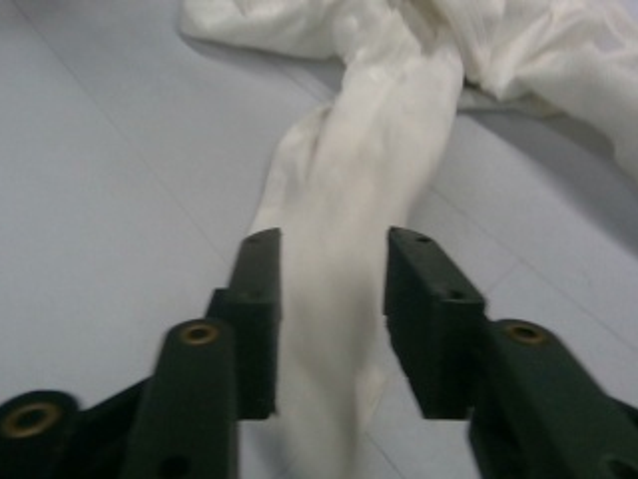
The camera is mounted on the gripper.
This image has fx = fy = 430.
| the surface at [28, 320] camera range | 16 centimeters |
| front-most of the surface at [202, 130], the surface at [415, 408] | the surface at [415, 408] |
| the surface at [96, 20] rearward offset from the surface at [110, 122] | 5 centimeters |
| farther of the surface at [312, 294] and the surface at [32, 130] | the surface at [32, 130] |
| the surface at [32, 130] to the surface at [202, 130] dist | 9 centimeters |
